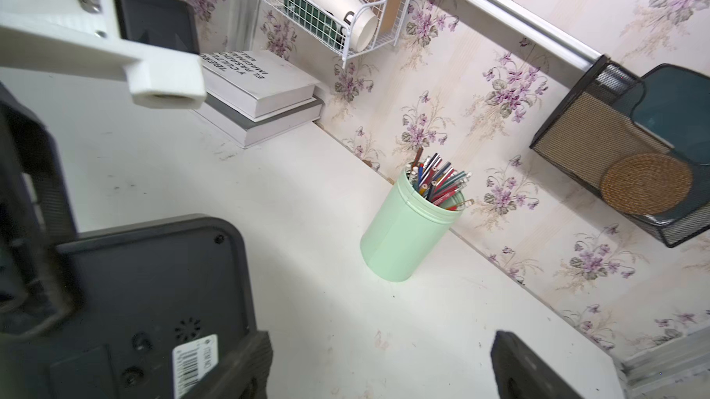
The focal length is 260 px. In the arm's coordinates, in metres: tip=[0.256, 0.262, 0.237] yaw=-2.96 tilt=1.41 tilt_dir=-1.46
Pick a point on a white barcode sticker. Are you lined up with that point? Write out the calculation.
White barcode sticker: pixel (193, 355)
Going straight down, the gripper lands: below the picture
Error right in the picture ~ -0.068 m
Error up in the picture ~ 0.015 m
Picture right, in the arm's axes = (cos(yaw), sin(yaw)) = (cos(-2.96), sin(-2.96)) = (-0.984, -0.181)
Picture up, in the arm's axes = (-sin(yaw), cos(yaw)) = (0.181, -0.984)
Move = error right * picture right + error up * picture up = -0.068 * (-0.984, -0.181) + 0.015 * (0.181, -0.984) = (0.070, -0.002) m
New position = tip + move = (0.256, 0.262) + (0.070, -0.002) = (0.326, 0.260) m
Length of the move = sqrt(0.070**2 + (-0.002)**2) = 0.070 m
Lined up (within 0.02 m)? 0.070 >= 0.02, so no
